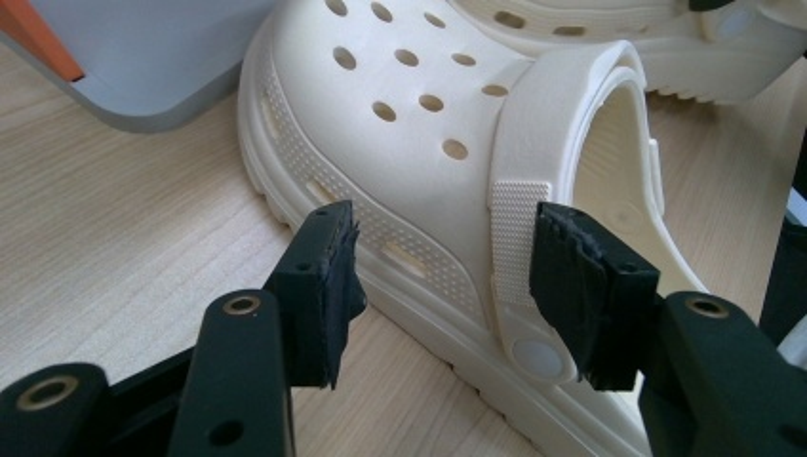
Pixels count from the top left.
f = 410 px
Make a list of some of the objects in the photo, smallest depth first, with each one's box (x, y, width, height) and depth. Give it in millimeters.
1. white clog shoe: [238, 0, 464, 455], 133 mm
2. white clog shoe: [449, 0, 358, 103], 250 mm

